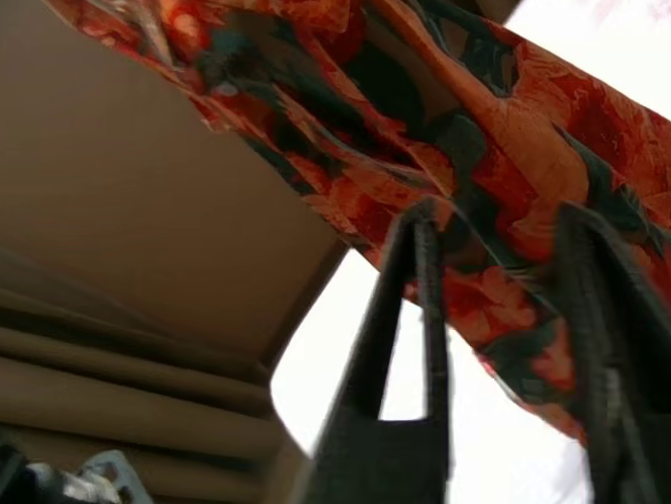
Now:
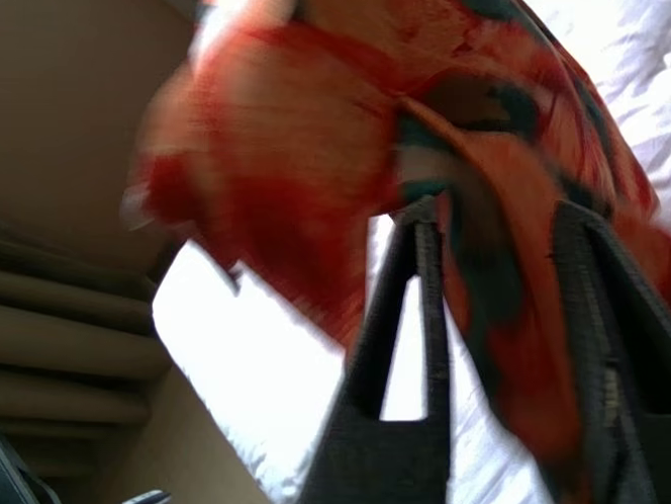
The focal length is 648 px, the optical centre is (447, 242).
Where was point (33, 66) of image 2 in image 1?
[168, 176]
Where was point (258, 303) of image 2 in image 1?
hidden
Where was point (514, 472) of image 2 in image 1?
out of view
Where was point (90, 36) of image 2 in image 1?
[214, 148]
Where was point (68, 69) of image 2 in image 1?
[196, 177]
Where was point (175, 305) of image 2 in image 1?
[292, 383]
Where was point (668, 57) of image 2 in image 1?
out of view
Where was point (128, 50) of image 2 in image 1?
[246, 157]
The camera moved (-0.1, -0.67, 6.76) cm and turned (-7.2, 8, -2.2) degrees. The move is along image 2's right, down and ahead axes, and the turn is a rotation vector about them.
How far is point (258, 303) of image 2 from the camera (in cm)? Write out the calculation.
In image 1: hidden, so can't triangulate
Estimated depth ≈ 85.5 cm
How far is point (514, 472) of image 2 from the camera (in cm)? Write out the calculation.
In image 1: out of view, so can't triangulate
Estimated depth ≈ 63.4 cm
